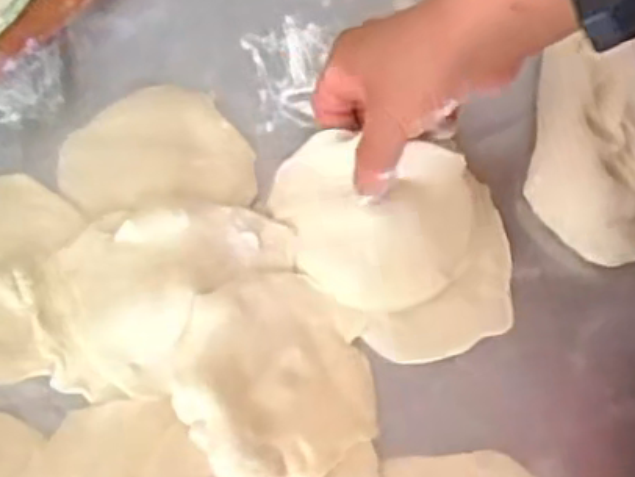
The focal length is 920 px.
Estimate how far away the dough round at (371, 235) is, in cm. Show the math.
Edge pixels: (269, 210), (475, 210)
True span ≈ 11.0 cm
Span in the image = 475 - 269 = 206 px
Depth = focal length * true span / span in the image = 920 * 11.0 / 206 = 49.1 cm
